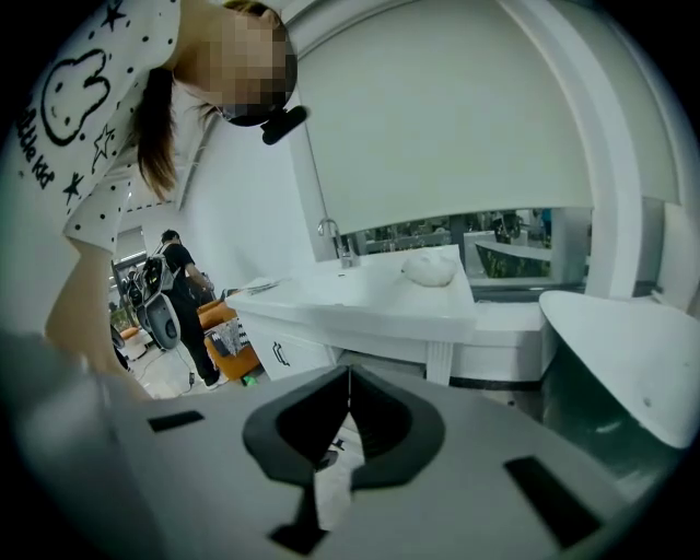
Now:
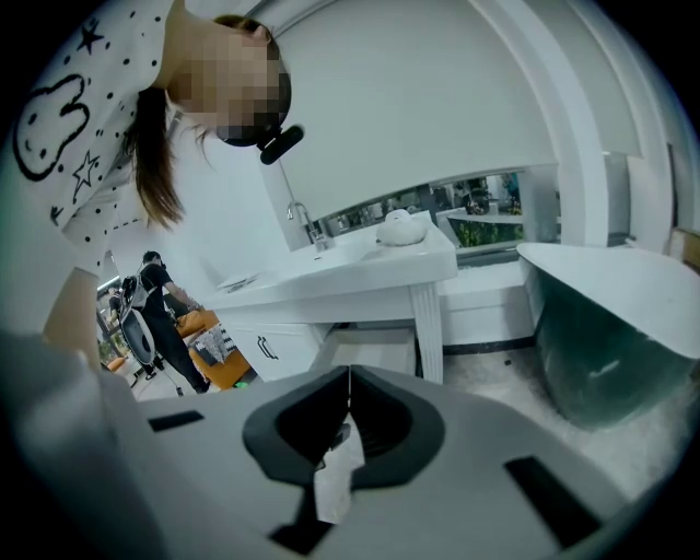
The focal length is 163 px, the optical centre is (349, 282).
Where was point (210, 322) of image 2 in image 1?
[229, 315]
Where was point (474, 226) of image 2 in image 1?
[500, 256]
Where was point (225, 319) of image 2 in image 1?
[244, 318]
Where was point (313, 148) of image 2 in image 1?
[349, 162]
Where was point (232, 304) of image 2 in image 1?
[253, 310]
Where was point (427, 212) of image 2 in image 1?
[455, 247]
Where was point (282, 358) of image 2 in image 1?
[294, 366]
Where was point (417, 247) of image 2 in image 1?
[441, 295]
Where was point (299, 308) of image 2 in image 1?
[318, 330]
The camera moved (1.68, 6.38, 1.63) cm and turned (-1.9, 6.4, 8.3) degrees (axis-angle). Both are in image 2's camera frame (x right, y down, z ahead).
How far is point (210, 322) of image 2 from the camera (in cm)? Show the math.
Match in image 1: (229, 315)
Lens distortion: too large to triangulate
Estimated depth ≈ 121.9 cm
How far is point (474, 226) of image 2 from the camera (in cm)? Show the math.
Match in image 1: (500, 256)
Lens distortion: too large to triangulate
Estimated depth ≈ 119.6 cm
